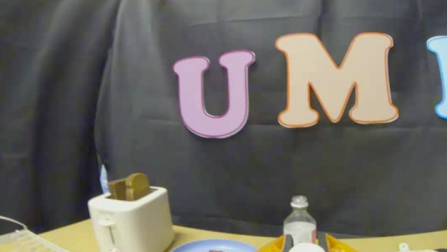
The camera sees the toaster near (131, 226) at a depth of 19.7 inches.
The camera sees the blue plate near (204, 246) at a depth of 24.1 inches.
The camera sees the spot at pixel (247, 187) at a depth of 34.0 inches.
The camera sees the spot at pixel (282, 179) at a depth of 32.1 inches.
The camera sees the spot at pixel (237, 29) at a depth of 35.7 inches.
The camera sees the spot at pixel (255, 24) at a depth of 34.7 inches.
